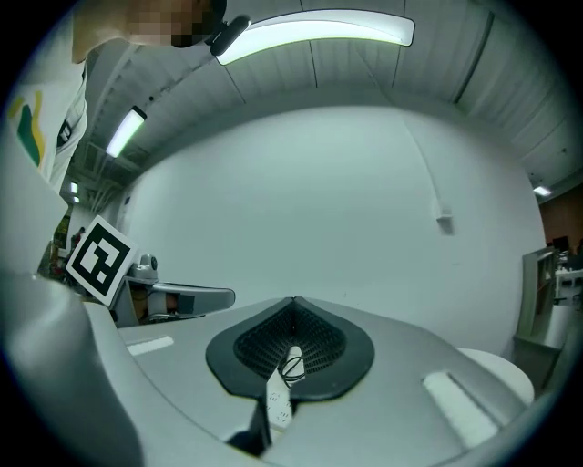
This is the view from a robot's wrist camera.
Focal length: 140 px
How far into the scene is the spot at x=188, y=292, counting from the camera (cm)? Just the number. 11.1
How far into the scene is the spot at x=240, y=199, counting from the camera (cm)? Just the number. 76.3
How far into the scene is the spot at x=290, y=197, counting from the camera (cm)? Just the number. 68.8
How far into the scene is the spot at x=206, y=161, counting from the camera (cm)? Just the number. 95.3
How far into the scene is the spot at x=240, y=213, counting from the camera (cm)? Just the number. 74.0
How far into the scene is the spot at x=321, y=248, counting from the camera (cm)? Just the number. 59.8
Would you say the spot at x=243, y=234 lies more than 30 centimeters from where the camera is? Write 1 for yes and 0 for no. 1
